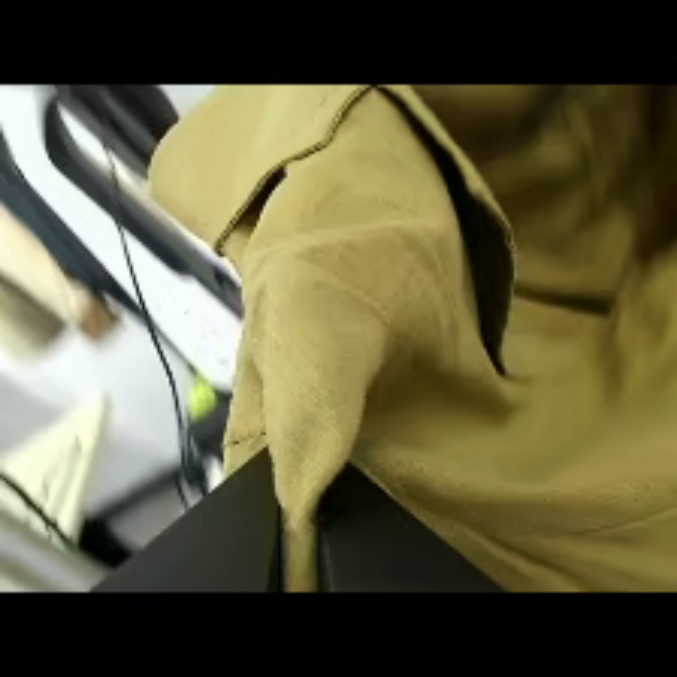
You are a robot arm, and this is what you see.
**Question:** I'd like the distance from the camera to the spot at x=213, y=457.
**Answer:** It's roughly 24.4 in from the lens.

